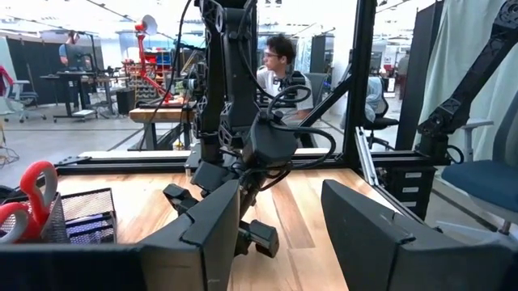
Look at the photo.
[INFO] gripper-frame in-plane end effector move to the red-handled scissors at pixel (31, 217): left: 8.7 inches and down: 3.4 inches
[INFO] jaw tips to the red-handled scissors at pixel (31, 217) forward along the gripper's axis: 4.1 inches
